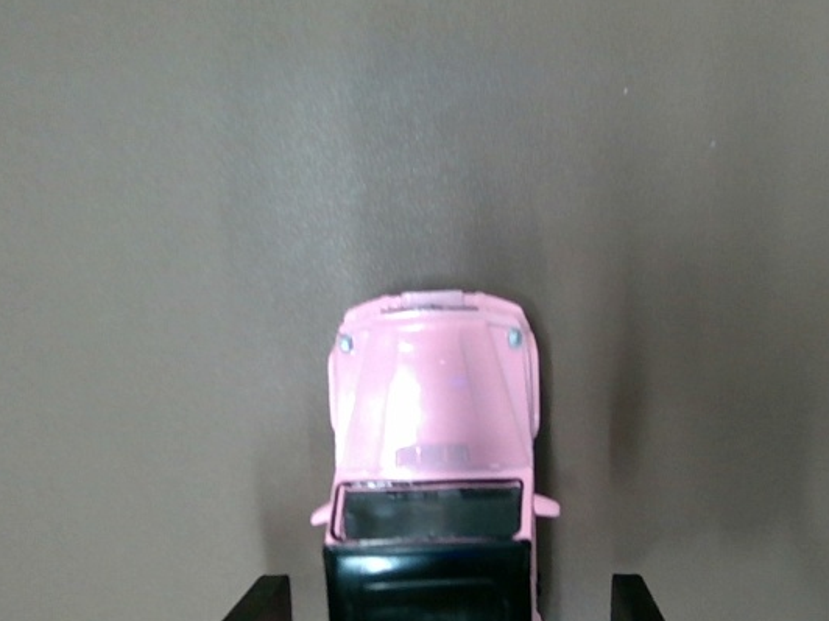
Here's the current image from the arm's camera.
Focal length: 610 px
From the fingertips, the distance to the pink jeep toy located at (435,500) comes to 45 mm.
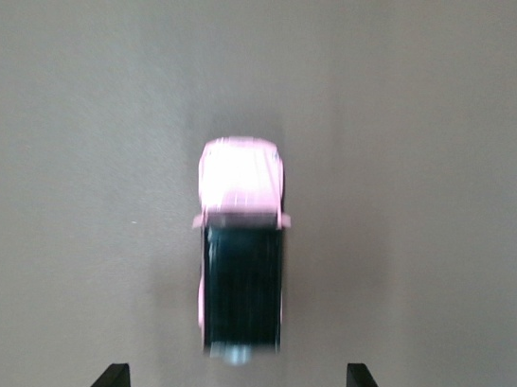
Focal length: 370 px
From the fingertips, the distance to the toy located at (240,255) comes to 57 mm.
